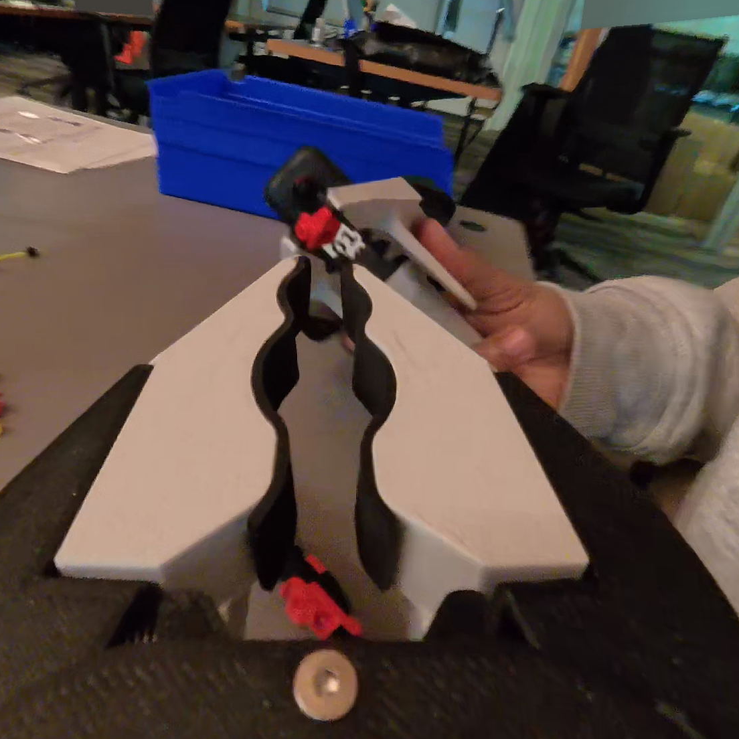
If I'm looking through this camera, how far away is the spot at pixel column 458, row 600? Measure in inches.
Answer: 2.5 in.
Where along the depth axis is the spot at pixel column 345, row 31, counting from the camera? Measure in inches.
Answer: 85.7 in.
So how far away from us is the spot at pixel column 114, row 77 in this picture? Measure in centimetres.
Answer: 215.2 cm.
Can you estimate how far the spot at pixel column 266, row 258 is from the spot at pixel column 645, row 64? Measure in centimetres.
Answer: 229.9 cm.
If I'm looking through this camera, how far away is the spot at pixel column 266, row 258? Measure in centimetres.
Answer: 43.5 cm.
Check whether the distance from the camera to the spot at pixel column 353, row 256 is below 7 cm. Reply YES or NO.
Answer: NO.
